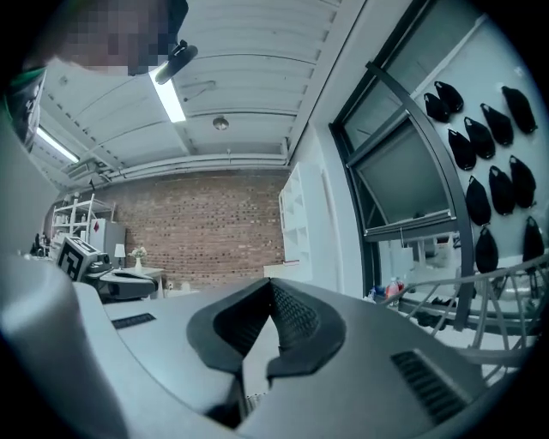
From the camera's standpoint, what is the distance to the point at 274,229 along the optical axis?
224.3 cm

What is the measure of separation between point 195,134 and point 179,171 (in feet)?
2.687

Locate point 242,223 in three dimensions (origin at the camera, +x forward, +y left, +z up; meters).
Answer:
(2.189, 0.519, -0.145)

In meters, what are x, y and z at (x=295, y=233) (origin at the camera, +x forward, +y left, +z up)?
(2.112, -0.381, -0.311)

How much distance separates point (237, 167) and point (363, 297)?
2.696 meters

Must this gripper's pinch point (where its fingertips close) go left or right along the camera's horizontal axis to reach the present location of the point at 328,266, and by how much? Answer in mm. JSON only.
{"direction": "right", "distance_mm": 531}

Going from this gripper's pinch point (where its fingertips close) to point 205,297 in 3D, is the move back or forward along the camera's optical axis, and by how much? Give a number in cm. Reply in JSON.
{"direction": "back", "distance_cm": 3.9}

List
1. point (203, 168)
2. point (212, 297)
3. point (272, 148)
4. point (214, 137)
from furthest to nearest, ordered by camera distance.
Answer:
point (272, 148)
point (203, 168)
point (214, 137)
point (212, 297)

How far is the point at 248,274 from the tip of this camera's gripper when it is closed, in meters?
2.164

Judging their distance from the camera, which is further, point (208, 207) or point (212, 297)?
point (208, 207)

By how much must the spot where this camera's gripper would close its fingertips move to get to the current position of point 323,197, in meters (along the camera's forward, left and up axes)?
(1.147, -0.526, 0.228)

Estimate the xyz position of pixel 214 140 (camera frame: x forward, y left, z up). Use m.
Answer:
(2.002, 1.020, 1.325)

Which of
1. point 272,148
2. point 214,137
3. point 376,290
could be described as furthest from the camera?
point 272,148

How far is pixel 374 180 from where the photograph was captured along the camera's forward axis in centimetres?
116.1

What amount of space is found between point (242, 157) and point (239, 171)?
419 millimetres

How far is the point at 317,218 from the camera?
3.899ft

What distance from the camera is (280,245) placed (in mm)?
2197

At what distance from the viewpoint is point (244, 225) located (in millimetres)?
2185

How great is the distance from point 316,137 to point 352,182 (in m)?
0.709

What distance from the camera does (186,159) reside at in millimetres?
1852

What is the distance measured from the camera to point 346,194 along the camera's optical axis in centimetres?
127.8

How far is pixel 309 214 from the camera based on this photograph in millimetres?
1182

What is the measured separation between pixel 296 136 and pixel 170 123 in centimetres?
191.8

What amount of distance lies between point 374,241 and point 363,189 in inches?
22.82

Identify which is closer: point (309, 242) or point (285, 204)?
point (309, 242)

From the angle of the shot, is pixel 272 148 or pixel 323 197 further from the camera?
pixel 272 148

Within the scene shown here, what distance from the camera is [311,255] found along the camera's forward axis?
109.6 cm
